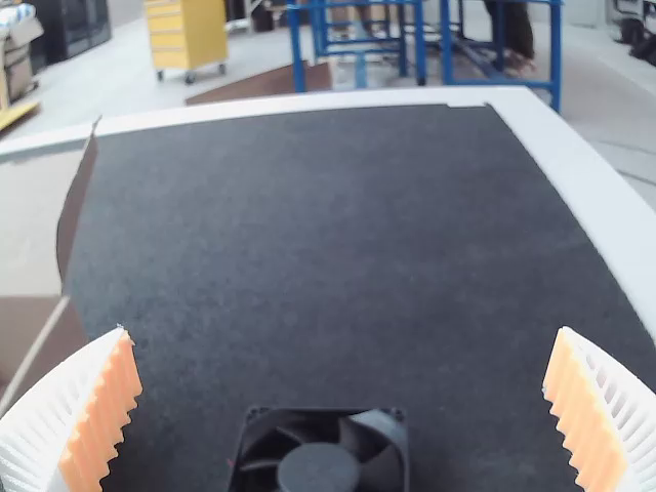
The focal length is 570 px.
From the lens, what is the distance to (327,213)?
45.1cm

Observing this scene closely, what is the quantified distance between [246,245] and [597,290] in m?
0.261

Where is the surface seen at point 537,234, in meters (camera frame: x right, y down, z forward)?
(0.156, -0.019, 0.413)

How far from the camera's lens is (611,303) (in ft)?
1.140

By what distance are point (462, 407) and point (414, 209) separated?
7.71 inches

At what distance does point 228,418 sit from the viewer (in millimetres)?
300

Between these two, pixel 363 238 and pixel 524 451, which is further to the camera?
pixel 363 238

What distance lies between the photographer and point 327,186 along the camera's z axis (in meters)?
0.490

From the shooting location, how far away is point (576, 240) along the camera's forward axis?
1.329ft

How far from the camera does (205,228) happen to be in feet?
1.467

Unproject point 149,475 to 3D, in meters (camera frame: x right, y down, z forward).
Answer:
(-0.101, 0.117, 0.269)

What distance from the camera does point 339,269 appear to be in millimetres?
395

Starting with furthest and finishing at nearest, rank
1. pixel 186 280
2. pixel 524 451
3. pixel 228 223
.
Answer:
pixel 228 223, pixel 186 280, pixel 524 451

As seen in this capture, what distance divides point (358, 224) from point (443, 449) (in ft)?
0.682

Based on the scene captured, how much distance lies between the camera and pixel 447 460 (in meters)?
0.270

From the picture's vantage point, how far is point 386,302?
37.1 centimetres

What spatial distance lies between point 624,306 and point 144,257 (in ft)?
1.183

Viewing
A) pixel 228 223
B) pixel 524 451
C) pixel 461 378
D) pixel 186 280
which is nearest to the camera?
pixel 524 451

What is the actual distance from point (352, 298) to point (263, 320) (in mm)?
60

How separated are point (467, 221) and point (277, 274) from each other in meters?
0.153

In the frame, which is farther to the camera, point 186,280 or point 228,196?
point 228,196

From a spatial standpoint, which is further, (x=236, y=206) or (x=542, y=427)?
(x=236, y=206)

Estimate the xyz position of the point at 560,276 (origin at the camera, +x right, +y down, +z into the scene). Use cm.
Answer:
(15.9, 1.3, 37.4)
